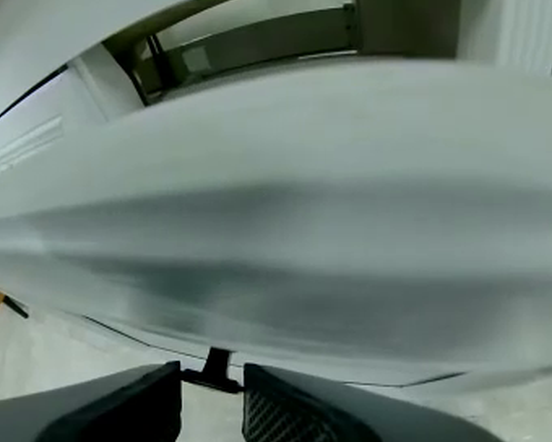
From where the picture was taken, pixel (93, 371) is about 54.7 centimetres away.
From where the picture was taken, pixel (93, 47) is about 15.2 centimetres away.
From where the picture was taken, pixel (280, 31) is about 56.2 centimetres away.
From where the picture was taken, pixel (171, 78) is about 61.9 centimetres away.
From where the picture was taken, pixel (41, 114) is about 15.8 centimetres away.
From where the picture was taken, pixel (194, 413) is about 47.8 centimetres away.
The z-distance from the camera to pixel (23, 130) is 16.9 centimetres.
